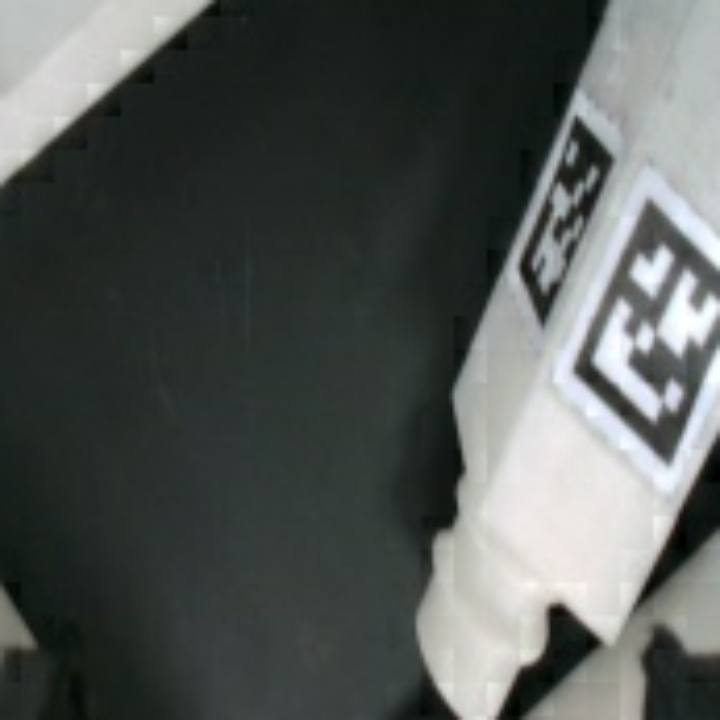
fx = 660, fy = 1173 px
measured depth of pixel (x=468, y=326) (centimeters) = 14.4
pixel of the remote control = No remote control in this image
